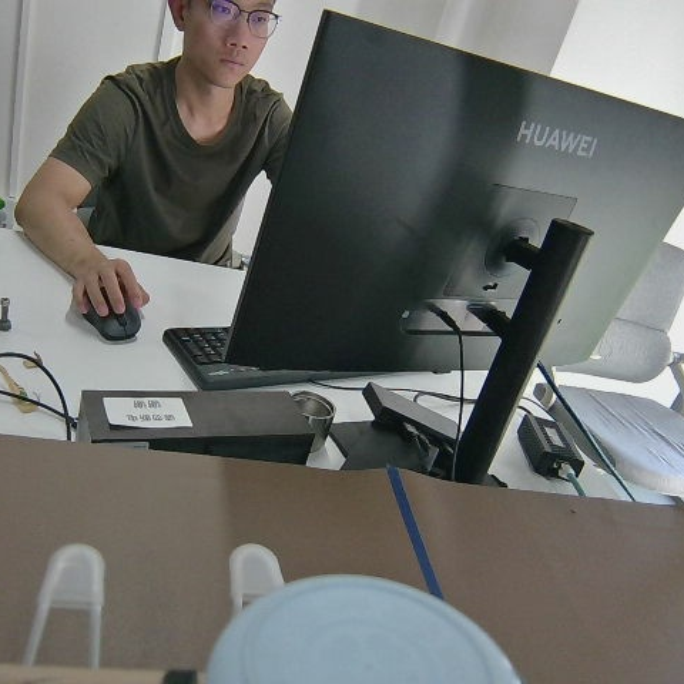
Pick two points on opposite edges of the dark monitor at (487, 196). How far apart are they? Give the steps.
True size ≈ 31.4 cm
Edge pixels: (436, 370), (524, 71)
Apparent size = √((524 - 436)² + (370 - 71)²) = 312 px
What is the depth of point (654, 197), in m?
0.721
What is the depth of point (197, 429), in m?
0.640
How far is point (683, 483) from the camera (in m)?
1.595
